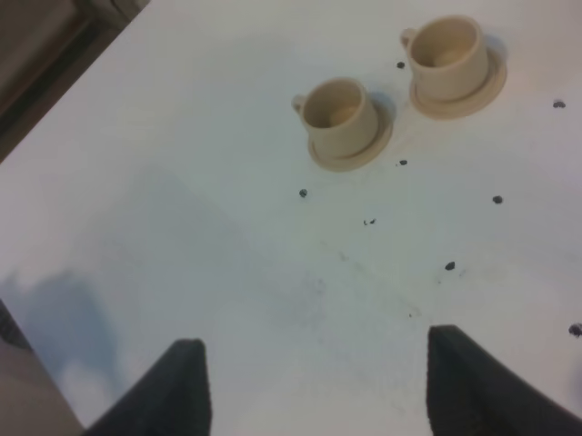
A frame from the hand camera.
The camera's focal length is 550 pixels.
**Question:** How far from the camera would you say the spot at <375, 172> is? Use meters.
**Answer:** Estimated at 0.429 m.

**Question:** Find the depth of the spot at <236, 154>. Use meters.
**Answer:** The camera is 0.506 m from the spot at <236, 154>.

**Question:** From this vantage point, how far off is the spot at <552, 147>? Use meters.
**Answer:** Its depth is about 0.376 m.

**Question:** The spot at <488, 410> or the spot at <65, 66>, farther from camera?
**Answer:** That would be the spot at <65, 66>.

**Question:** How much distance separates the camera from the spot at <80, 256>? Use meters.
**Answer:** About 0.528 m.

